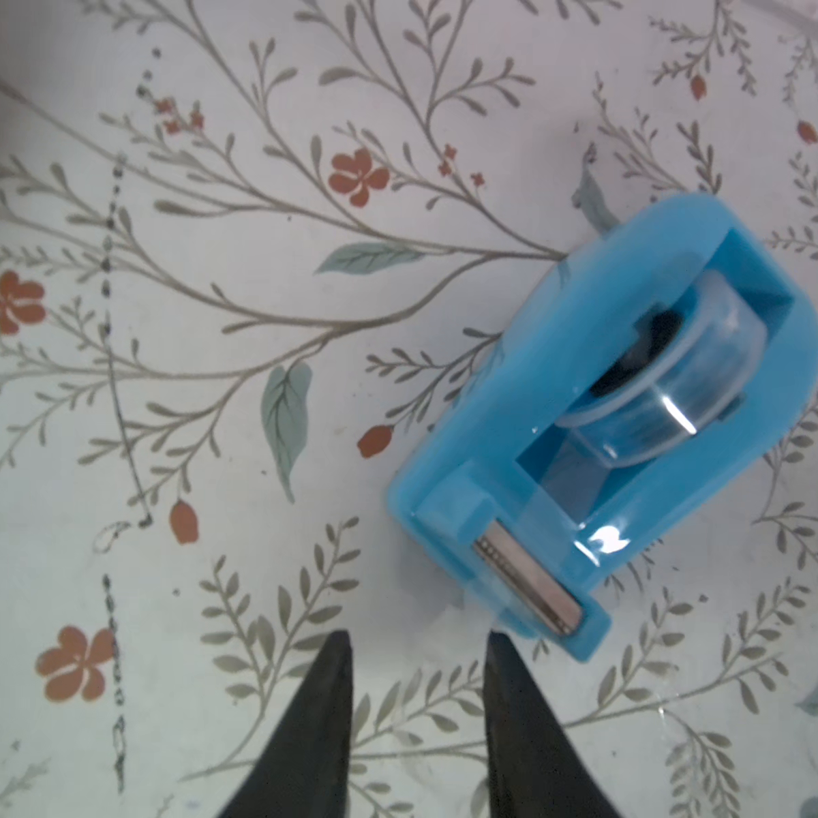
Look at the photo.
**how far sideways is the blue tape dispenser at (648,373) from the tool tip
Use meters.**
right: 0.041 meters

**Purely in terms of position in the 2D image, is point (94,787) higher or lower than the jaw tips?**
lower

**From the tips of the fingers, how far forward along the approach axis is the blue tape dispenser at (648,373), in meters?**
approx. 0.015 meters

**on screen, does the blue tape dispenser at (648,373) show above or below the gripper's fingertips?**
above

